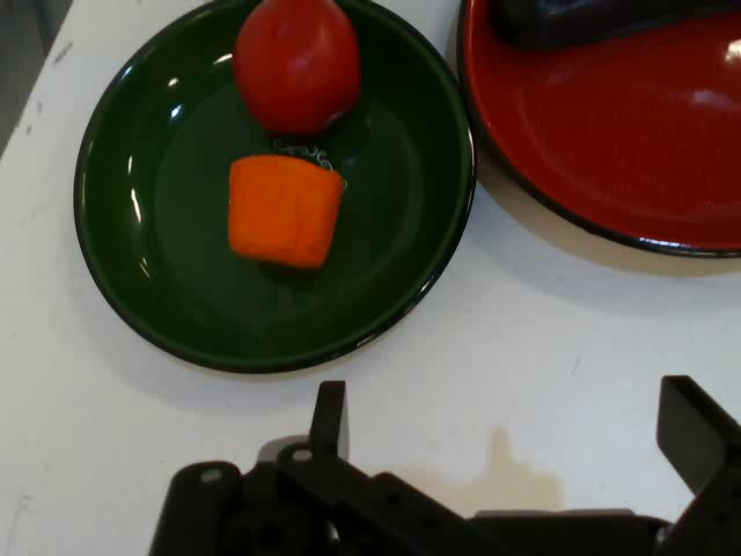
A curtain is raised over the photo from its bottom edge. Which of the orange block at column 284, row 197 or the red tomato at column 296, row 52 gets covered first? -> the orange block
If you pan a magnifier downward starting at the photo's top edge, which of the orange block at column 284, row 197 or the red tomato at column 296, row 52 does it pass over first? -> the red tomato
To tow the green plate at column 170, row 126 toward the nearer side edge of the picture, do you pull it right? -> no
